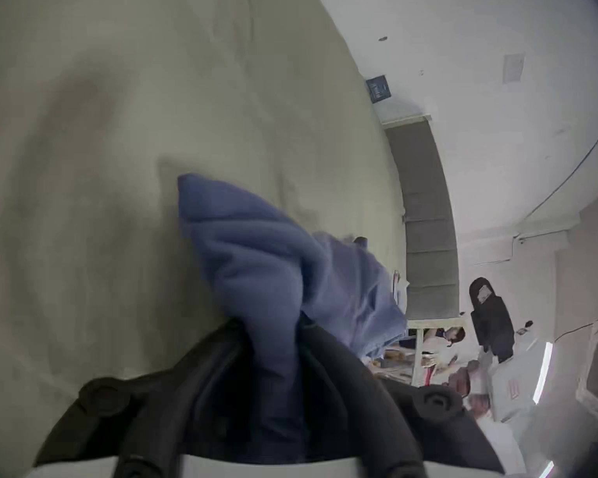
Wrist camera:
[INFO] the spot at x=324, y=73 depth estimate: 27.7cm.
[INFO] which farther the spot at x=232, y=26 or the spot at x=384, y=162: The spot at x=384, y=162.
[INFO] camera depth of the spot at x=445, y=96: 96.5cm.
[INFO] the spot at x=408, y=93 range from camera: 100.9cm.
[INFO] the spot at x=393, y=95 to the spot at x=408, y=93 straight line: 9.4cm.
